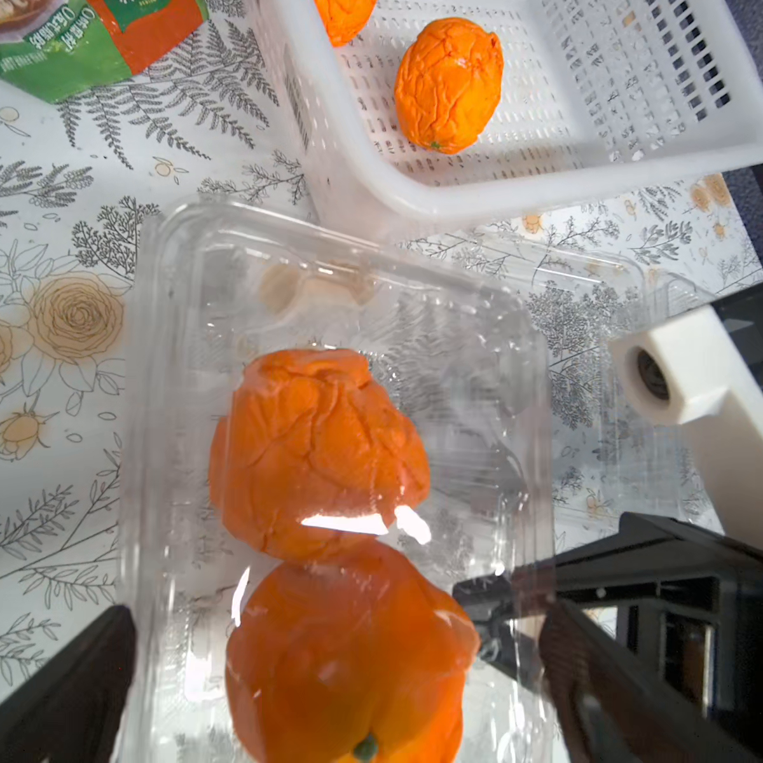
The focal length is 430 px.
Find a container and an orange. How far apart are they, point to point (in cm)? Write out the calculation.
Container: pixel (444, 335), depth: about 28.0 cm
Orange: pixel (449, 77), depth: about 24.7 cm
Difference in the image plane: about 13.6 cm
Depth difference = 28.0 - 24.7 = 3.3 cm
Distance = sqrt(difference in the image plane^2 + depth difference^2) = sqrt(13.6^2 + 3.3^2) = 14.0 cm
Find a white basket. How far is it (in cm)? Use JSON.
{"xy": [635, 102], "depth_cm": 34.2}
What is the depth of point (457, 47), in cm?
24.5
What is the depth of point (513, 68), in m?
0.361
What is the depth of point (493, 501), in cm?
26.4
